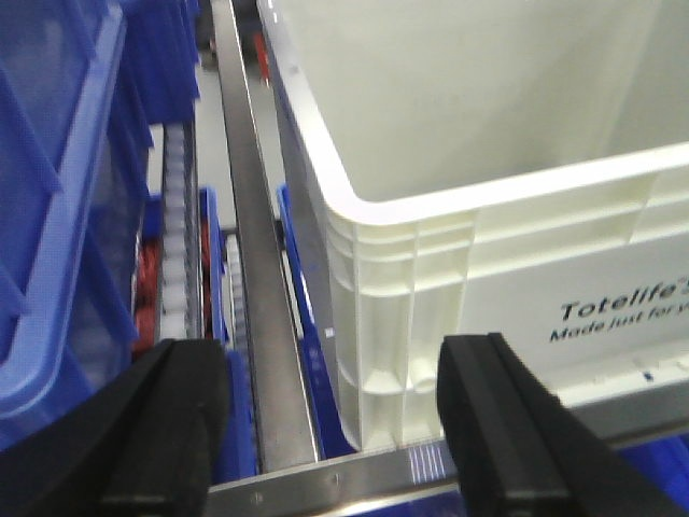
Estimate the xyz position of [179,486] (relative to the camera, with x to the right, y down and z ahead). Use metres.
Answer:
(-0.022, 0.036, 0.078)

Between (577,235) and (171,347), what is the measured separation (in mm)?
216

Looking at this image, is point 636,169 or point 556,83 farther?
point 556,83

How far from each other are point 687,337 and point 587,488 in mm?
370

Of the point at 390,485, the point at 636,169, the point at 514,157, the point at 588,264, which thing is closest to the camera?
the point at 636,169

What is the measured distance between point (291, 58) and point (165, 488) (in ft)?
0.94

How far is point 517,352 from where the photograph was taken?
0.33 metres

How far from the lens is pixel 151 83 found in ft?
2.06

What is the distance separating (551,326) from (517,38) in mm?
282

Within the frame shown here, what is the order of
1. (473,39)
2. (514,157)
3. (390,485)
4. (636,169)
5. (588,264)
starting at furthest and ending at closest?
1. (514,157)
2. (473,39)
3. (390,485)
4. (588,264)
5. (636,169)

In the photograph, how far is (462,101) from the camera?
509 mm

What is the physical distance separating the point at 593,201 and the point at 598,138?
0.39m

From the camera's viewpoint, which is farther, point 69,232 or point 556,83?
point 556,83

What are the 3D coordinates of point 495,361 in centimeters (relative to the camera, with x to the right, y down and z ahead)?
(3.1, 2.4, 10.1)

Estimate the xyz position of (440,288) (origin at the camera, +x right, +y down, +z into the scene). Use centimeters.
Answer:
(5.4, 2.6, 26.1)

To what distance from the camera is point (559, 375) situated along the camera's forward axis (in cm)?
36.7

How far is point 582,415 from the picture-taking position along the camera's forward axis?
37.6cm

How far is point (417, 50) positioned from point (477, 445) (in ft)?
1.39

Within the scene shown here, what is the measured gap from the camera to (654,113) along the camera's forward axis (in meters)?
0.53

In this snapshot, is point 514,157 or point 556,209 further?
point 514,157

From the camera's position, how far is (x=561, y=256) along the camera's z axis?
264mm

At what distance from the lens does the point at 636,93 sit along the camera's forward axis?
544mm

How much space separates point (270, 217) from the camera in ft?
1.70
